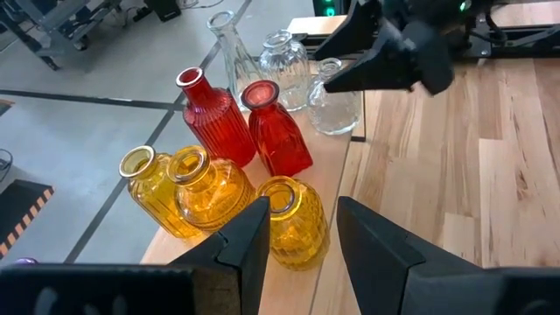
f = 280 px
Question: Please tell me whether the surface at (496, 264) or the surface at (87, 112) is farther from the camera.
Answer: surface at (87, 112)

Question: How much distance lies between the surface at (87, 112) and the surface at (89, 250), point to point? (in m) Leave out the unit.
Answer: 1.49

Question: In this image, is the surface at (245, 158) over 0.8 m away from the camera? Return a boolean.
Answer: False

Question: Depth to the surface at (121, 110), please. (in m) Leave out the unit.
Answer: 2.45

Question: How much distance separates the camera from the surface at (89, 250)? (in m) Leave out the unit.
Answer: 1.63

